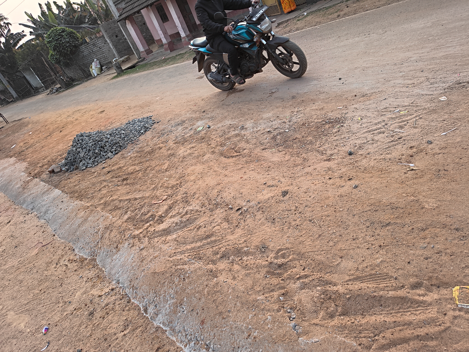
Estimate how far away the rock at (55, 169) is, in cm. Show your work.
Edges: (47, 171), (60, 168)
Real size ≈ 21.8 cm
Size in pixels = √((60 − 47)² + (171 − 168)²) = 13 px
Focal length ≈ 330 px
Depth = focal length × real size ÷ size in pixels = 330 × 21.8 ÷ 13 = 553.4 cm
